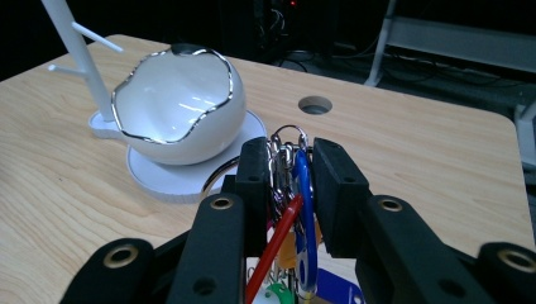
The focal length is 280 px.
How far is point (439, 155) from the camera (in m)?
0.321
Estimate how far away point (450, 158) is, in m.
0.316
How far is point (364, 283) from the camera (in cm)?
7.0
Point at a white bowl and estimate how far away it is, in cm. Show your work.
Position in the image: (180, 98)
Edges: (140, 152), (224, 59)
Size in the image = √((224 − 140)² + (152 − 59)²) = 125 px
Physical size ≈ 12.4 cm
Depth = focal length × physical size / size in the image = 280 × 12.4 / 125 = 27.8 cm
